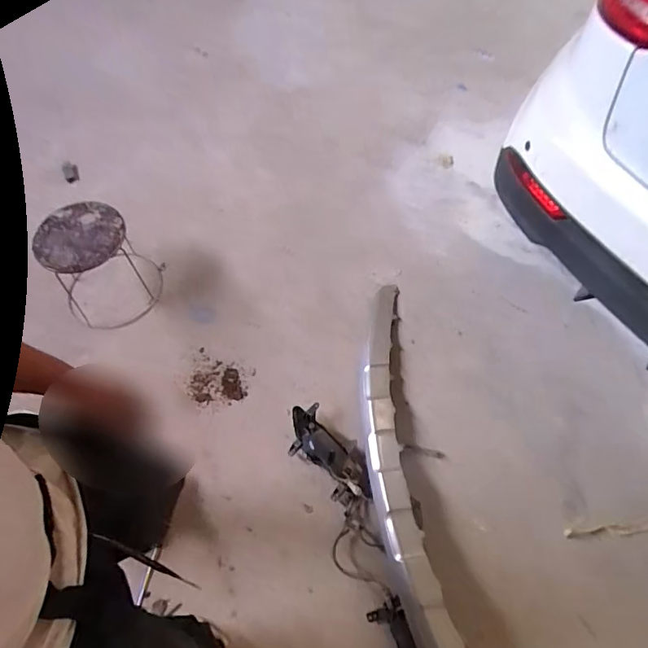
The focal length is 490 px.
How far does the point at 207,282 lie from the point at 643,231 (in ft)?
4.657

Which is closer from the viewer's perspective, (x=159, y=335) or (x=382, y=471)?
(x=382, y=471)

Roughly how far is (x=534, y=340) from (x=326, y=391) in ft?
2.568

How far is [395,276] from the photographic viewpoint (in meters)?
1.911

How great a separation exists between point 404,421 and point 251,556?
22.94 inches

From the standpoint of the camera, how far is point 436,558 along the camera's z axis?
1.325 metres

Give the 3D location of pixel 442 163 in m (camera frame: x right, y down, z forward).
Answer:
(0.592, -0.803, 2.427)

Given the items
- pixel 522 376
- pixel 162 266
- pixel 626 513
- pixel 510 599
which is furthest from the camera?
pixel 162 266

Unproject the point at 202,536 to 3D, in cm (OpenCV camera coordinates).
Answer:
(-34.1, 59.6, 136.1)

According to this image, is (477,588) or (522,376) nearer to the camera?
(477,588)

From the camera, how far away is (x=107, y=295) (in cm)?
184.4

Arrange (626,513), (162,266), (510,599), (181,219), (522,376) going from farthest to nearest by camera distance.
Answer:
(181,219), (162,266), (522,376), (626,513), (510,599)

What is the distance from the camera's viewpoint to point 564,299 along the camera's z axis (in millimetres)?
1824

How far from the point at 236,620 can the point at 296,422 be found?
1.776 ft

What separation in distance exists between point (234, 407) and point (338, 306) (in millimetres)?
535

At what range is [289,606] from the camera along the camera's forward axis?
4.159ft

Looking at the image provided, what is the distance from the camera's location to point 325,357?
1710mm

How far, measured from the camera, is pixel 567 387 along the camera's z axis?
1.665 metres

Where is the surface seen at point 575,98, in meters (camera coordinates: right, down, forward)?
(0.691, -0.619, 1.337)

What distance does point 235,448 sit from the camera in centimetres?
148.8

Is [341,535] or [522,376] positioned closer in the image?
[341,535]

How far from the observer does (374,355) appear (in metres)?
1.711

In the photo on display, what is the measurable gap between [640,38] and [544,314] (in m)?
0.981
